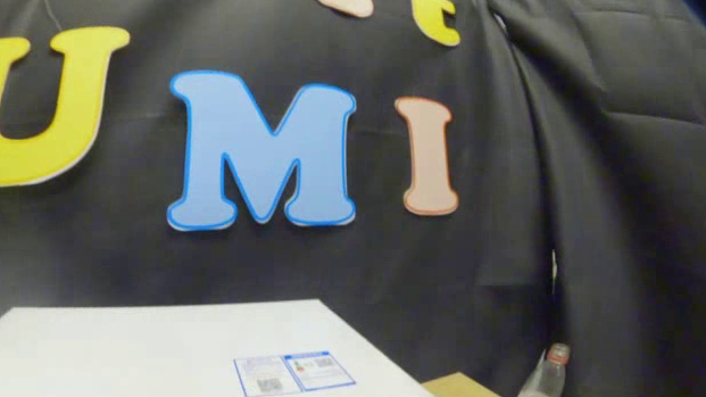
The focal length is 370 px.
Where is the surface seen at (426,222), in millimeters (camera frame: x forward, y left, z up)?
(827, -171, -56)

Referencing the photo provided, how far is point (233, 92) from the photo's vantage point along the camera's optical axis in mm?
597

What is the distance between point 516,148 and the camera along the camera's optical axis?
94.8cm

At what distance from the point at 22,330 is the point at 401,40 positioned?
98.0 cm

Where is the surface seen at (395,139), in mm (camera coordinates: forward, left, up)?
(795, -97, 149)

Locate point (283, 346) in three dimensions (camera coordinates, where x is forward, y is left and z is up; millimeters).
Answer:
(306, 60, -155)

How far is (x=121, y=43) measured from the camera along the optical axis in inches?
19.11

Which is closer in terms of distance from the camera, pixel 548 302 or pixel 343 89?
pixel 343 89

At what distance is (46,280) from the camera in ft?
1.330

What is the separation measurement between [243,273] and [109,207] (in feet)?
0.887

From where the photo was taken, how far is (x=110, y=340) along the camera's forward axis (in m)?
0.261

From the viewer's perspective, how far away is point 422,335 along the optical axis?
30.94 inches

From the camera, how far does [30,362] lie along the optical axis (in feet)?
0.606

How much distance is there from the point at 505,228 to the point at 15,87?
110.0 cm

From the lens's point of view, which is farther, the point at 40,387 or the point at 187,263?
the point at 187,263

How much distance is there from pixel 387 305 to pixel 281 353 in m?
0.493

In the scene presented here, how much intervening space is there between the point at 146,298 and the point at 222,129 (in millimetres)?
356

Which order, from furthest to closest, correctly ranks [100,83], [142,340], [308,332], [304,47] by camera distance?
1. [304,47]
2. [100,83]
3. [308,332]
4. [142,340]

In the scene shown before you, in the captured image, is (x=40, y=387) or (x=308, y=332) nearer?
(x=40, y=387)

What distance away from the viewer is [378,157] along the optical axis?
2.518 feet

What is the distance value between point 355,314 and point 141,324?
483 mm

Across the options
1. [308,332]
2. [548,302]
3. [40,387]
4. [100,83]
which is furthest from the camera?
[548,302]

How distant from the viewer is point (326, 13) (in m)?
0.726
